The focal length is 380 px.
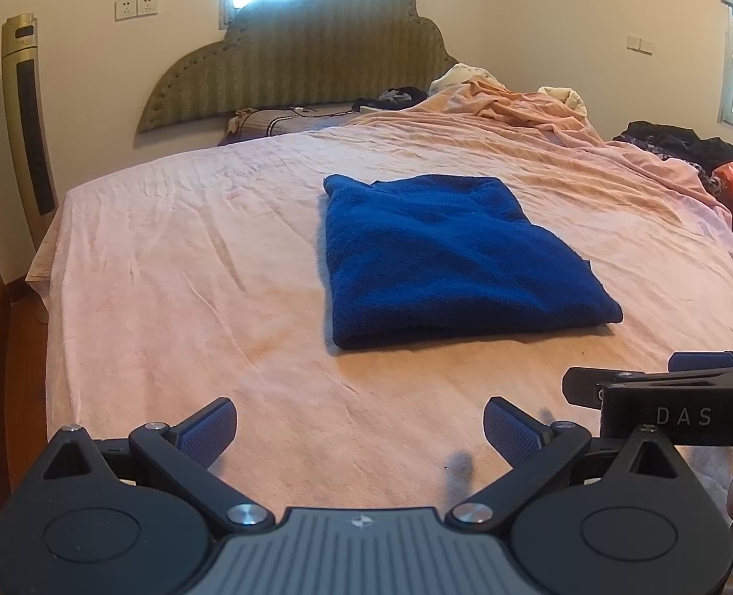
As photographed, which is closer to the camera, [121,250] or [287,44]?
[121,250]

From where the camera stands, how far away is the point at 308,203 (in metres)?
0.42

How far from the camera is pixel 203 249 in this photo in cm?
32.0

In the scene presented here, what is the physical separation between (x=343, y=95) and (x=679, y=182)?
156.4cm

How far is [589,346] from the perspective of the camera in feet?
0.77

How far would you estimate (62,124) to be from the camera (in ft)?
3.21

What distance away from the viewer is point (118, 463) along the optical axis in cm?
7.8

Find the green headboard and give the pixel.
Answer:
(294, 71)

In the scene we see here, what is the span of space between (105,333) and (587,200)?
62.5cm

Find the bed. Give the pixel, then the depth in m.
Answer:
[171,255], 0.308 m

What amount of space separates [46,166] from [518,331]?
4.409 ft

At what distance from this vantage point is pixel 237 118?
54.86 inches

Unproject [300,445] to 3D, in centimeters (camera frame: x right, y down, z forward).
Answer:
(-3.0, 6.7, 16.3)

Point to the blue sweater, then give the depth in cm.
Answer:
[448,260], 25.8 cm

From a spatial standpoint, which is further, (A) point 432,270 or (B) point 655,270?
(B) point 655,270

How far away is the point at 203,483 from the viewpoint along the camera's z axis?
6.7cm

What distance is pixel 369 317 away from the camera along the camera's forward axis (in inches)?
8.57

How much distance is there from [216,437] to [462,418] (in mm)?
118

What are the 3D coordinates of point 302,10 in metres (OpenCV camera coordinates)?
(-0.281, -1.303, 1.372)

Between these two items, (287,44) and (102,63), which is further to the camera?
(287,44)
